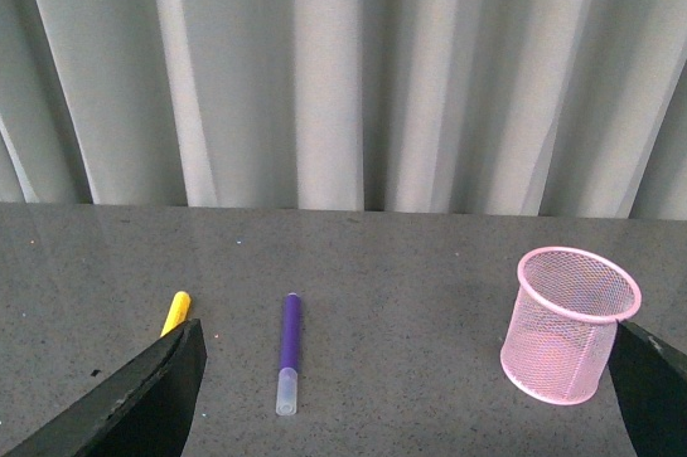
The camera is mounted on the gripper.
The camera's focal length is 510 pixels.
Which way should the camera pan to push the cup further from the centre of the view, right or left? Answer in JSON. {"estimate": "left"}
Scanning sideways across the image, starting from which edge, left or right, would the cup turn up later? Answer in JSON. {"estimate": "left"}
